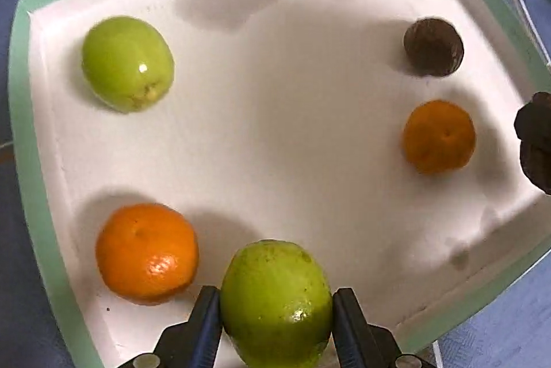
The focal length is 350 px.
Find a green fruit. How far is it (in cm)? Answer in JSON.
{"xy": [274, 302], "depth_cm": 9.8}
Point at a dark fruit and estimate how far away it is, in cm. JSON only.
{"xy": [434, 48], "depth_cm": 15.1}
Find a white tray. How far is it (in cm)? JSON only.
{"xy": [274, 136], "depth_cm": 15.6}
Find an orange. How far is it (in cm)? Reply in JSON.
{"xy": [146, 250], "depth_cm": 11.0}
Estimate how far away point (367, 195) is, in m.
0.156
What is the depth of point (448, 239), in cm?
15.7
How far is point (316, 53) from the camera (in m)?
0.168
